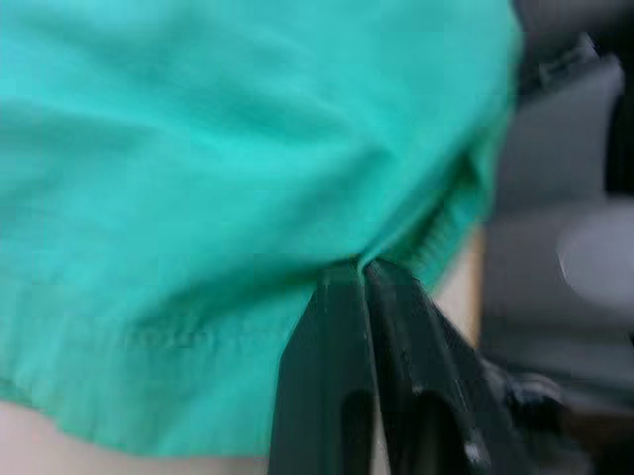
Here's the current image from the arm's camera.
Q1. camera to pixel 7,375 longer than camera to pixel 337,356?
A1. Yes.

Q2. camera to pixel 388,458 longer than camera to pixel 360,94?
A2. No.

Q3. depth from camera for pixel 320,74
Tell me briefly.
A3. Close to 9.8 cm.

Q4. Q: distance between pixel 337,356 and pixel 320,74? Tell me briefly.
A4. 7.0 cm

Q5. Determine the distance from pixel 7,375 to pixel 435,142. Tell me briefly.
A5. Just about 11.5 cm.

